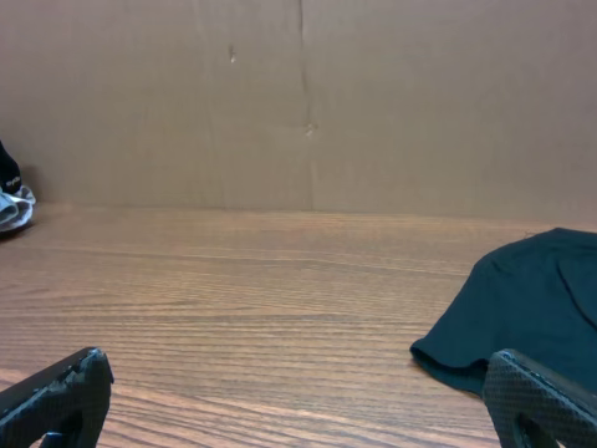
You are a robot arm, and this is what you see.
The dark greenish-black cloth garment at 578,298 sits 413 mm from the gripper's fingertips.
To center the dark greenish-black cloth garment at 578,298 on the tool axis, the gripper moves 277 mm right and 162 mm down.
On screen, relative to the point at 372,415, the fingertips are higher.
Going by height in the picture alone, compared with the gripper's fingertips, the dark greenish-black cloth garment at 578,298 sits higher.
